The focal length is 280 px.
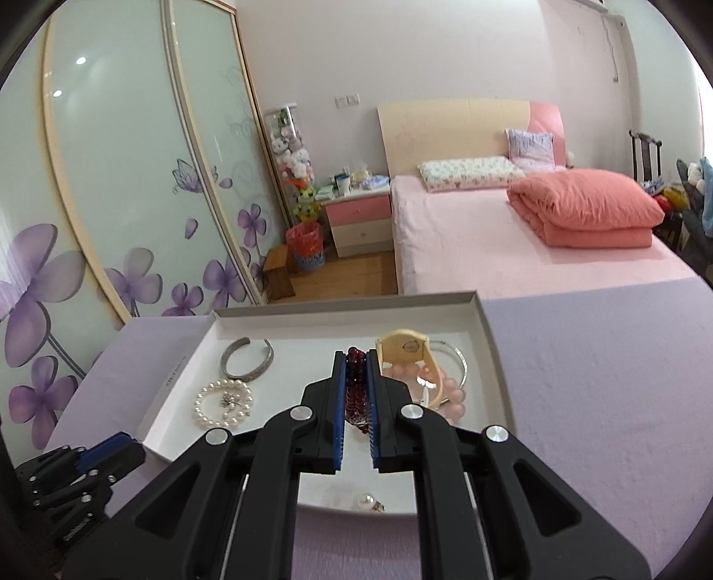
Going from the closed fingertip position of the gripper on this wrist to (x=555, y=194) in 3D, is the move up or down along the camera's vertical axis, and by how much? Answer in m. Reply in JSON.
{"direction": "up", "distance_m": 0.394}

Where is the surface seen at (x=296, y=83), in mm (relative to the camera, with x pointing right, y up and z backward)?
(-442, 1532, -1589)

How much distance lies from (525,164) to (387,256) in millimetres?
1202

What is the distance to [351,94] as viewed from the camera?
1624mm

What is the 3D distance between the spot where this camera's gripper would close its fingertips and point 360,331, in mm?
166

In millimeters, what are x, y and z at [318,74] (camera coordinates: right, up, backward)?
(-275, 1572, -1546)

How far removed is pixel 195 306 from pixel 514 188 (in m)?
1.656

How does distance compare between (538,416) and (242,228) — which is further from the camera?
(242,228)

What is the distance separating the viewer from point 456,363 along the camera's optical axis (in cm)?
23.7

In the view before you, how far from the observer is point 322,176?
200.3 centimetres

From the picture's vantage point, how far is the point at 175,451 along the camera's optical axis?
0.196 m

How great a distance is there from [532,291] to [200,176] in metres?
1.548

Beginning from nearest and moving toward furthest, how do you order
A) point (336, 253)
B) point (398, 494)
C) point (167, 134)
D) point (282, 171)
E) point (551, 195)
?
point (398, 494) → point (551, 195) → point (167, 134) → point (282, 171) → point (336, 253)

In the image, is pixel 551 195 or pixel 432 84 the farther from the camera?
pixel 432 84

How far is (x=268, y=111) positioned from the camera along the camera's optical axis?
1648 millimetres

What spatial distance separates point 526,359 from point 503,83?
86.92 inches

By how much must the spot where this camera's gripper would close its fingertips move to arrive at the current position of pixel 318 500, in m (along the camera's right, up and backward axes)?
(-0.028, -0.118, -0.028)

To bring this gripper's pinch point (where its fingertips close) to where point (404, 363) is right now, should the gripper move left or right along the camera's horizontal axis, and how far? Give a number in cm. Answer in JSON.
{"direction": "right", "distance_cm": 4.2}

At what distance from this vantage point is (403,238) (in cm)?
118.1

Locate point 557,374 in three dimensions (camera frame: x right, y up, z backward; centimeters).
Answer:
(18.6, -7.9, -19.5)

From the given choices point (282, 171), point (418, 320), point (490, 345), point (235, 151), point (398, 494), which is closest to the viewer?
point (398, 494)

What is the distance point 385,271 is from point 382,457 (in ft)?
5.647

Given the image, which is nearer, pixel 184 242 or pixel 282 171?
pixel 184 242

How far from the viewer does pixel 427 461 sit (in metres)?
0.055

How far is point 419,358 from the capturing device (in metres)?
0.232

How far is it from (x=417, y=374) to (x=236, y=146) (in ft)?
5.944

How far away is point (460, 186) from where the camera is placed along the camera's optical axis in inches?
57.86
